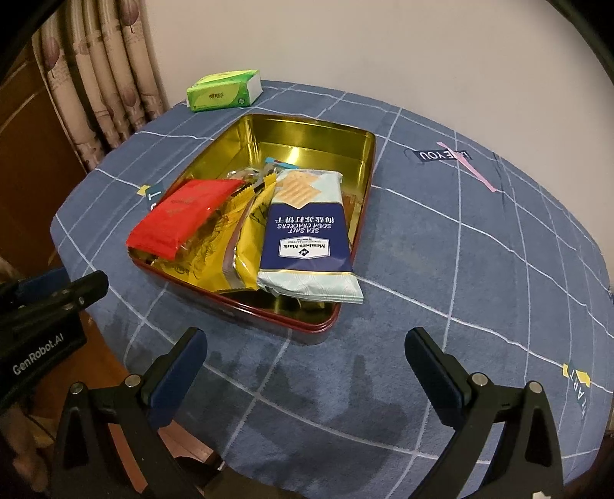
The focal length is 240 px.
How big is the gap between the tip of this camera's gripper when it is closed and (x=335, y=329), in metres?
0.06

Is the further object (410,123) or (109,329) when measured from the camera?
(410,123)

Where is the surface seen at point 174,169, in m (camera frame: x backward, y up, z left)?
(-0.279, 0.128, 0.185)

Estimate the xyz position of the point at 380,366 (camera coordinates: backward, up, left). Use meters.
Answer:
(-0.165, -0.082, -0.058)

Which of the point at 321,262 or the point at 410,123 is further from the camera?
the point at 410,123

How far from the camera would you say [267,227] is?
0.15 metres

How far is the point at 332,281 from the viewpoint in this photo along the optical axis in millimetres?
131

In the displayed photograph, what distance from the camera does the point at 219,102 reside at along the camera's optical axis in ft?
1.20

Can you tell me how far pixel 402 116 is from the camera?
0.38 metres

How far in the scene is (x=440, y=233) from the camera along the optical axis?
232mm

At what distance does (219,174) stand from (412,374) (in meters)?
0.29

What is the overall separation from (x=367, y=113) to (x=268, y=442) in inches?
19.29

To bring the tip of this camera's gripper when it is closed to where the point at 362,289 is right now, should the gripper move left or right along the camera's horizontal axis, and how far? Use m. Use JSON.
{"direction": "right", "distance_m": 0.048}

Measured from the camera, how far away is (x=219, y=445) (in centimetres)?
12.8

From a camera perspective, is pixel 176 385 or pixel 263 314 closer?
pixel 176 385

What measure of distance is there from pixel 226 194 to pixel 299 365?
15.4 centimetres

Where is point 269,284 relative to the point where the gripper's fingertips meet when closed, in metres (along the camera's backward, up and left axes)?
(-0.001, 0.023, 0.021)

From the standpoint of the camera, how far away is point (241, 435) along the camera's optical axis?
13.4 centimetres

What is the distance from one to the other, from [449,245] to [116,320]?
0.35 m

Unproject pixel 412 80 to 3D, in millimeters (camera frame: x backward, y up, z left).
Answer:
(-342, 369, -218)

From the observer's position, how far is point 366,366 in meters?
0.17

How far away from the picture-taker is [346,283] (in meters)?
0.13

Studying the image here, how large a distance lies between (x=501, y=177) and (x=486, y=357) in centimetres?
33.9

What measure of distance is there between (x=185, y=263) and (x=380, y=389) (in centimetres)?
18.1

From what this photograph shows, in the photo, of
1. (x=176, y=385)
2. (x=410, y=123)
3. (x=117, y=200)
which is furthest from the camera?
(x=410, y=123)

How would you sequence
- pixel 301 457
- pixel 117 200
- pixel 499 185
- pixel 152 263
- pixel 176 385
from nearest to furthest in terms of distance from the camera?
1. pixel 176 385
2. pixel 301 457
3. pixel 152 263
4. pixel 117 200
5. pixel 499 185

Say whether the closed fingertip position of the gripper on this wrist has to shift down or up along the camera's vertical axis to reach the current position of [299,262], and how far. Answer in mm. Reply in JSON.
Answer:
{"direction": "up", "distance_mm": 35}
